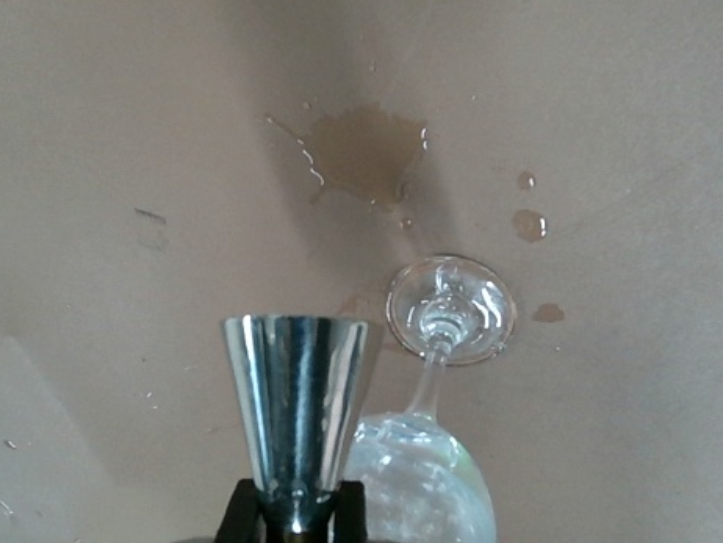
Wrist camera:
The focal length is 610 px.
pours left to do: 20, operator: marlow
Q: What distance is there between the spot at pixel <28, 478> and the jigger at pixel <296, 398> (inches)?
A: Around 21.5 in.
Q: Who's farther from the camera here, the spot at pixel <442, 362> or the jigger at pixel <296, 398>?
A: The spot at pixel <442, 362>.
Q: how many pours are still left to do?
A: 20 pours left
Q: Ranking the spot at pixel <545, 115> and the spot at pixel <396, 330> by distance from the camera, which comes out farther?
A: The spot at pixel <396, 330>.
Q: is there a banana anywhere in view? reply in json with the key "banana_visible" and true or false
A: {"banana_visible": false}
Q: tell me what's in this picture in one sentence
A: a gripper is holding a shiny metal jigger above a plain brownish-grey surface, with a clear stemmed glass next to it and some liquid spilled around.
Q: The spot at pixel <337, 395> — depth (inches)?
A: Around 5.3 in.
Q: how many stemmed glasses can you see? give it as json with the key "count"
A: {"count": 1}
